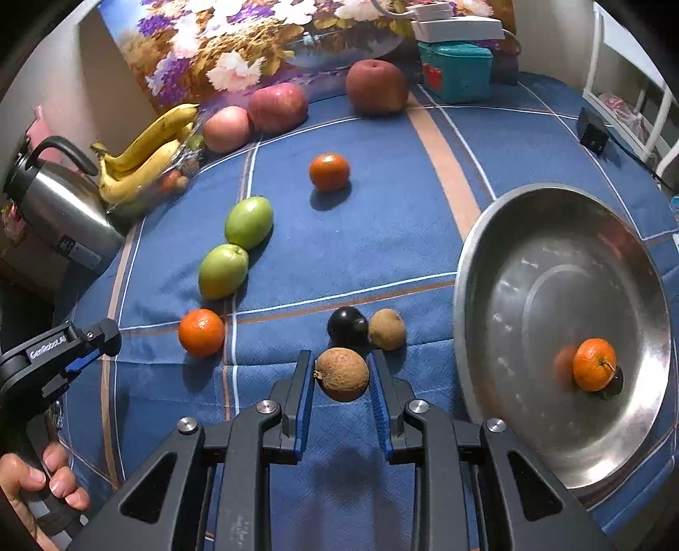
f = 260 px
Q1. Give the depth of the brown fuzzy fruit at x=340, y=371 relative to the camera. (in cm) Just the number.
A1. 10.7

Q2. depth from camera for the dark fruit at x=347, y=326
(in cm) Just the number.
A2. 15.9

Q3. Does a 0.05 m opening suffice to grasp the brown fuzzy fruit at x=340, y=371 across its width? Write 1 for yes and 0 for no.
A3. 1

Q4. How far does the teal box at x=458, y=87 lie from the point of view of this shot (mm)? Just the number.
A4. 220

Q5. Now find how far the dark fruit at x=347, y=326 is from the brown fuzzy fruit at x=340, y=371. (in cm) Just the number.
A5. 5.3

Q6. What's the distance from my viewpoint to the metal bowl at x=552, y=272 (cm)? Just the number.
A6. 15.2

